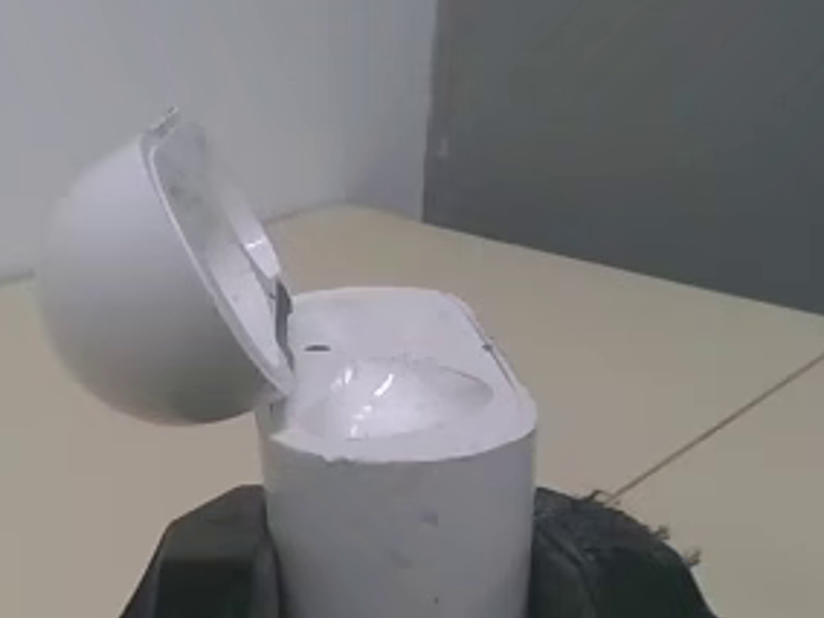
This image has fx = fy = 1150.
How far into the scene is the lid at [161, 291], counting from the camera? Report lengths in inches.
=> ~3.1 in
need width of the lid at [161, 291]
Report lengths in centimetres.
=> ~1.9 cm
